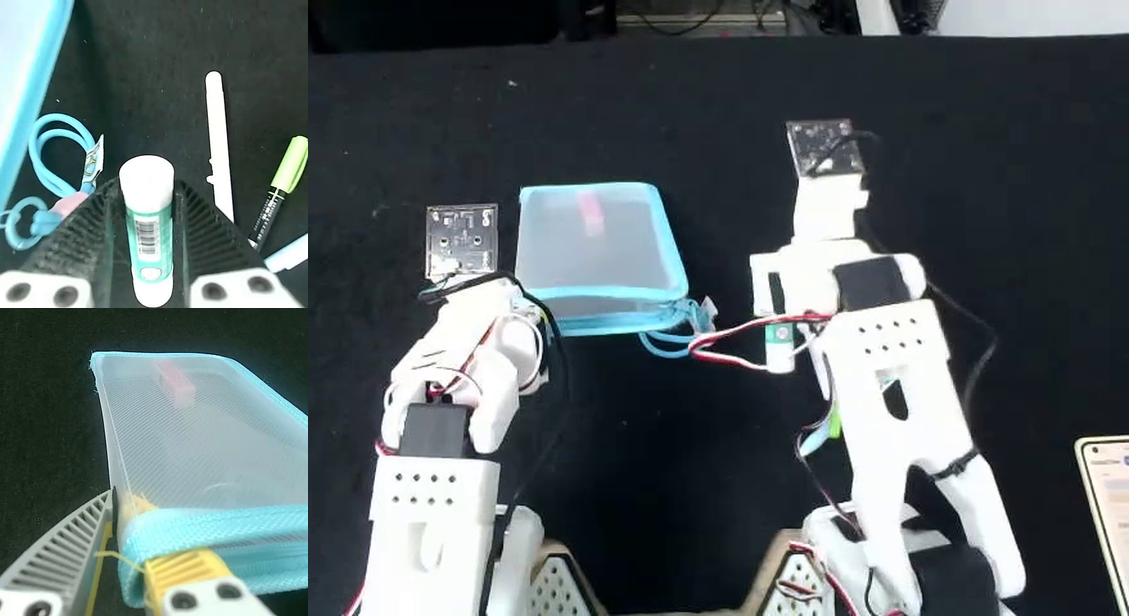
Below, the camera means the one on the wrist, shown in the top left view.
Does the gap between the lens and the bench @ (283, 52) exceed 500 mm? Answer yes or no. no
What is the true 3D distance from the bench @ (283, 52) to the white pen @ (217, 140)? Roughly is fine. 8 cm
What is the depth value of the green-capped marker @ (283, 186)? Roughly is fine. 20 cm
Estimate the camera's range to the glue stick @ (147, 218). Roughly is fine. 12 cm
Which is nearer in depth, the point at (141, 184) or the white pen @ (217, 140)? the point at (141, 184)
